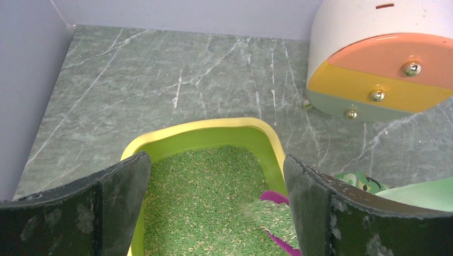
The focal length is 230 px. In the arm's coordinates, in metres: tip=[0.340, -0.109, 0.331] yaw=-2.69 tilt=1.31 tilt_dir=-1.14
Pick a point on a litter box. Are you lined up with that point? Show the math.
Litter box: pixel (244, 132)
Spot straight below the gripper: (210, 205)
Gap right in the picture ≈ 0.052 m
Gap up in the picture ≈ 0.110 m
Picture right, in the arm's axes = (cos(yaw), sin(yaw)) = (cos(-2.69), sin(-2.69)) = (-0.900, -0.436)
Picture up, in the arm's axes = (-sin(yaw), cos(yaw)) = (0.436, -0.900)
Move = gap right * picture right + gap up * picture up = 0.052 * (-0.900, -0.436) + 0.110 * (0.436, -0.900) = (0.001, -0.122) m
Target = tip + move = (0.340, -0.109) + (0.001, -0.122) = (0.341, -0.231) m
Length of the move = sqrt(0.001^2 + (-0.122)^2) = 0.122 m
Lined up (within 0.02 m)? 0.122 >= 0.02, so no
